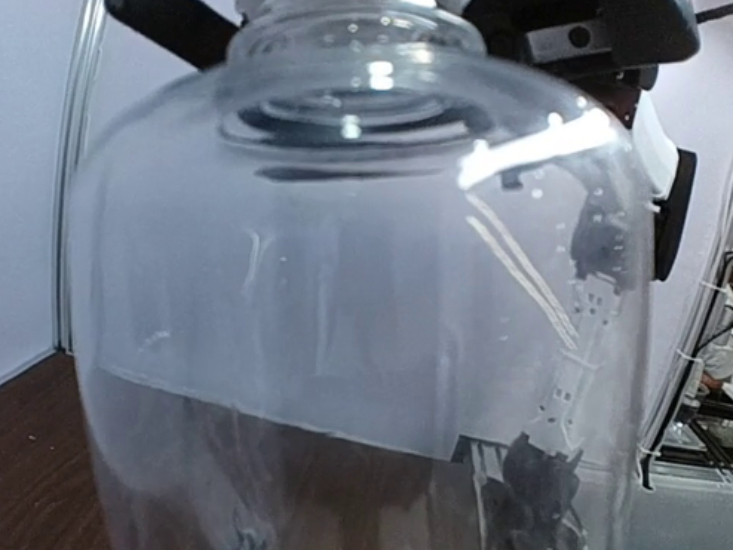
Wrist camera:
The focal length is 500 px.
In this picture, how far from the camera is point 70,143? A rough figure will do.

approx. 70 centimeters

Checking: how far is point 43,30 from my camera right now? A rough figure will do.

approx. 57 centimeters

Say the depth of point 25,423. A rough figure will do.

approx. 53 centimeters

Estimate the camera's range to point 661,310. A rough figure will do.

approx. 65 centimeters

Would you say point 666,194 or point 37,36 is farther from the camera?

point 37,36

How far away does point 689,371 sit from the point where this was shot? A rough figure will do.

approx. 65 centimeters

